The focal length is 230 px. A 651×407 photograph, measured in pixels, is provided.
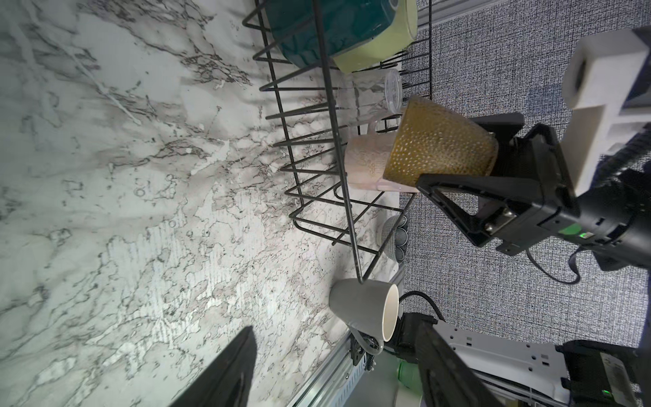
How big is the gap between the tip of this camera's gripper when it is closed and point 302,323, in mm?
266

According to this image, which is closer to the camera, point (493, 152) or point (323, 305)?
point (493, 152)

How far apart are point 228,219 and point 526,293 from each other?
2.620 ft

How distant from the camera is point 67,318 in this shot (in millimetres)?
139

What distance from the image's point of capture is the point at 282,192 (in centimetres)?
28.8

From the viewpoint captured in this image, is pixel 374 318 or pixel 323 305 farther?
pixel 323 305

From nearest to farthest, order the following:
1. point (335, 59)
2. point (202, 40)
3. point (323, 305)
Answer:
point (202, 40) < point (335, 59) < point (323, 305)

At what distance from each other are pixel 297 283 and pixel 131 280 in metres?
0.191

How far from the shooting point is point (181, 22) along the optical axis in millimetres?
183

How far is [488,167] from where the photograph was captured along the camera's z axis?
0.605 ft

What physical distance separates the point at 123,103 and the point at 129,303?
0.131 meters

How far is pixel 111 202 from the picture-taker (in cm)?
15.3

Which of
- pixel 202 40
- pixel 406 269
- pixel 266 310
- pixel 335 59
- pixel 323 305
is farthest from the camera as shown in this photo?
pixel 406 269

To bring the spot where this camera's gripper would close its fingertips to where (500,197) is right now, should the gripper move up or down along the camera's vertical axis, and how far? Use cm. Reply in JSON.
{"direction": "up", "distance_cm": 5.9}

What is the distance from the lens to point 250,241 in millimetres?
250

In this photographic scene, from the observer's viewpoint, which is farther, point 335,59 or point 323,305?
point 323,305

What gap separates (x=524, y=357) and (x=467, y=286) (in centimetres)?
37.2

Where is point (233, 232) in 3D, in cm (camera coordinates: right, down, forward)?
(-10.4, 2.3, 23.3)

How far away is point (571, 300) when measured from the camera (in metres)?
0.594

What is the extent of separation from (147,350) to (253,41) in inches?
11.11

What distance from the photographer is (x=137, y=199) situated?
165mm

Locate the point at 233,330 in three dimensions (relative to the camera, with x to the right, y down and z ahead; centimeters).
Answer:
(-10.6, 11.9, 23.7)

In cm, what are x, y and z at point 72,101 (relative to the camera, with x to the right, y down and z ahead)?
(-15.8, -6.0, 13.7)

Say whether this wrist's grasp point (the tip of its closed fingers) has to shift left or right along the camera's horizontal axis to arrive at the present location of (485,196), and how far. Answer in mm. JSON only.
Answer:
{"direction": "right", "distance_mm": 115}

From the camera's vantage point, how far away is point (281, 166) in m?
0.285

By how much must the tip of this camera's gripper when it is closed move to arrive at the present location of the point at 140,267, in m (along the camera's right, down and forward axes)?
(-0.144, -0.011, 0.074)

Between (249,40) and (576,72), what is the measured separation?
27.3cm
